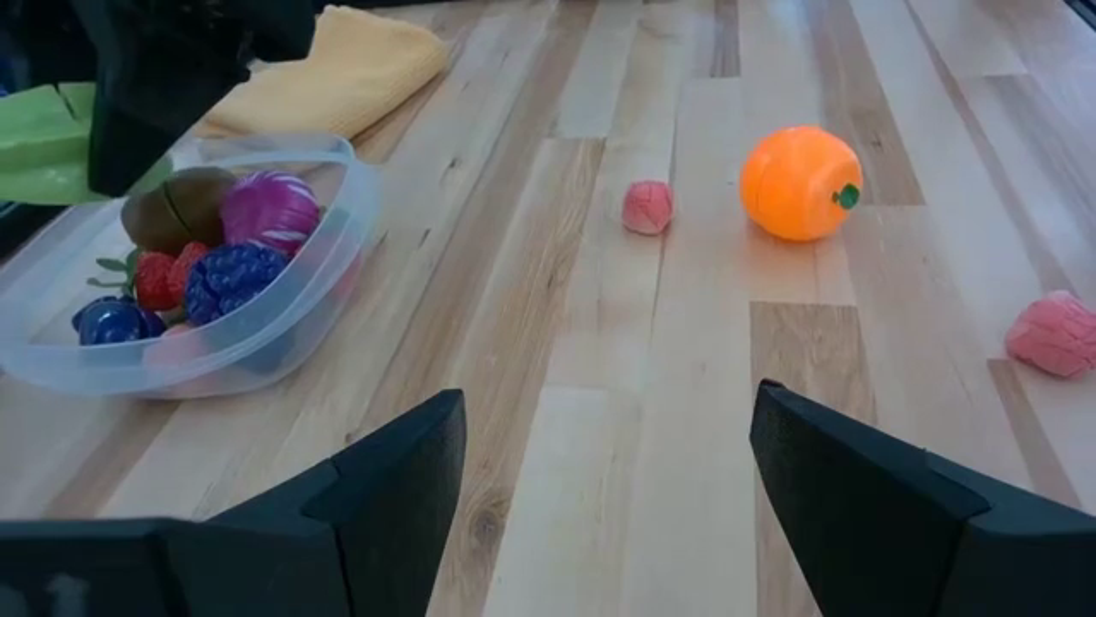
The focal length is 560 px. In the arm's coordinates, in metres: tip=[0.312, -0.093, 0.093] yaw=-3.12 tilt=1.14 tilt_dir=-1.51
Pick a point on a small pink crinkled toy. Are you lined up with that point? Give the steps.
Small pink crinkled toy: pixel (1052, 333)
Where the gripper would land if lowered straight down: (613, 603)
Error right in the picture ≈ 0.173 m
Error up in the picture ≈ 0.079 m
Picture right, in the arm's axes = (cos(yaw), sin(yaw)) = (cos(-3.12), sin(-3.12)) = (-1.000, -0.022)
Picture up, in the arm's axes = (-sin(yaw), cos(yaw)) = (0.022, -1.000)
Move = error right × picture right + error up × picture up = 0.173 × (-1.000, -0.022) + 0.079 × (0.022, -1.000) = (-0.171, -0.083) m
Target = tip + move = (0.312, -0.093) + (-0.171, -0.083) = (0.141, -0.176) m
Distance to move = √((-0.171)² + (-0.083)²) = 0.190 m
Lined up (within 0.02 m)? 0.190 ≥ 0.02, so no
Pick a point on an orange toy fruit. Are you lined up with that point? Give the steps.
Orange toy fruit: pixel (800, 182)
Where the gripper would land if lowered straight down: (613, 603)
Error right in the picture ≈ 0.101 m
Error up in the picture ≈ 0.164 m
Picture right, in the arm's axes = (cos(yaw), sin(yaw)) = (cos(-3.12), sin(-3.12)) = (-1.000, -0.022)
Picture up, in the arm's axes = (-sin(yaw), cos(yaw)) = (0.022, -1.000)
Move = error right × picture right + error up × picture up = 0.101 × (-1.000, -0.022) + 0.164 × (0.022, -1.000) = (-0.097, -0.166) m
Target = tip + move = (0.312, -0.093) + (-0.097, -0.166) = (0.215, -0.259) m
Distance to move = √((-0.097)² + (-0.166)²) = 0.192 m
Lined up (within 0.02 m)? 0.192 ≥ 0.02, so no
